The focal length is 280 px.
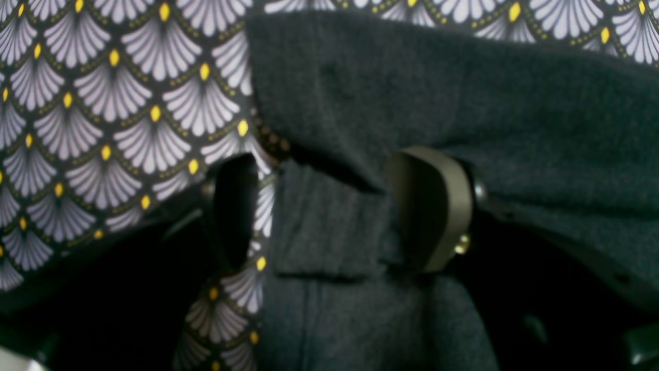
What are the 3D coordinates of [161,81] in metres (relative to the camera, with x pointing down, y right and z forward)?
(-0.042, -0.068, 0.110)

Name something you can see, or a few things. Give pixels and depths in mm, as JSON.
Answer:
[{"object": "hem", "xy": [319, 222], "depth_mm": 102}]

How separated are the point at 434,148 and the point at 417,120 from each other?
1.2cm

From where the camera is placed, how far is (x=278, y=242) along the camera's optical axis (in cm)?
10.4

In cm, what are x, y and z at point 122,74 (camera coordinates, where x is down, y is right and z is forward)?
(-4.5, -8.4, 11.0)

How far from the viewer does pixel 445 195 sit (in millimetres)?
76

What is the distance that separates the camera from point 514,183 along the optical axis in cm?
9.7

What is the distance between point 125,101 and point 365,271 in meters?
0.116

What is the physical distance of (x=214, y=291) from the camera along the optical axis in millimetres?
128

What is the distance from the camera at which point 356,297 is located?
0.104m

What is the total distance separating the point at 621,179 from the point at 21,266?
0.830ft

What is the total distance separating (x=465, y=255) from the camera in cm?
8.0

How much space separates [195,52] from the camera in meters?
0.107

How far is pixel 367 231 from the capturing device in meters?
0.100

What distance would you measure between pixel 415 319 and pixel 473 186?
0.057 meters
